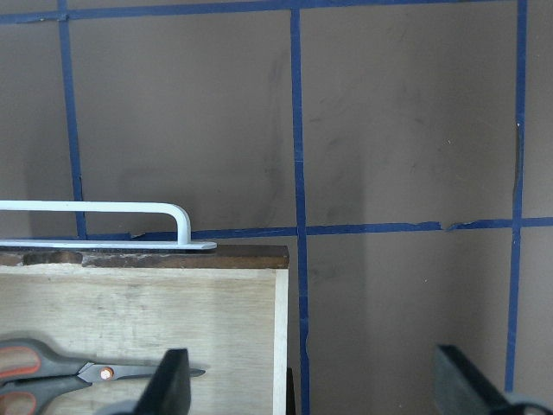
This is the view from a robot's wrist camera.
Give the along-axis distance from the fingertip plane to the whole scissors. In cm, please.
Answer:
16.5
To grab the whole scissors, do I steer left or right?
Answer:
left
